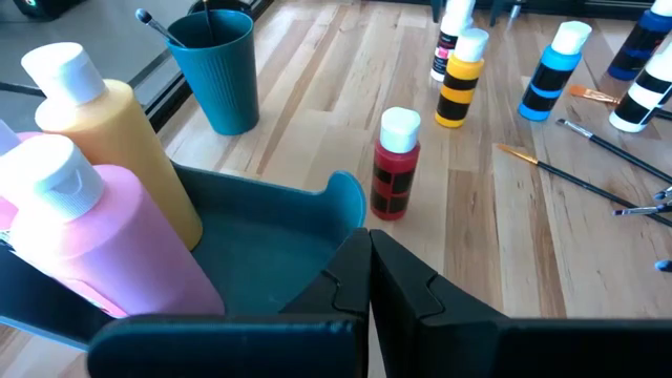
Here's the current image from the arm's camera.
If the robot collected items in top-down order as shown in the photo, which of the teal cup or the small red bottle at pixel <397, 146> would be collected later?
Options: the teal cup | the small red bottle
the small red bottle
Which side edge of the image, left or right, would the pink squeeze bottle at pixel <91, 232> reach first if pushed sideways along the shortest route out?
Options: right | left
left
Someone sees this photo directly on a screen. Which half, right or left, should they look at to find the pink squeeze bottle at pixel <91, 232>?
Options: right | left
left
In a frame centered on the yellow squeeze bottle at pixel <89, 110> with image x pointing right, is the x coordinate of the teal cup negative or positive?
Options: positive | negative
positive
Suppose the pink squeeze bottle at pixel <91, 232> and the small red bottle at pixel <397, 146> were shifted, keeping their distances from the camera, so it looked straight through both. Which would be at the back, the small red bottle at pixel <397, 146> or the pink squeeze bottle at pixel <91, 232>?
Options: the small red bottle | the pink squeeze bottle
the small red bottle
If the robot turned its wrist camera as little as possible so that the teal cup just slipped out of view, would it turn left or right?
Options: left | right
right
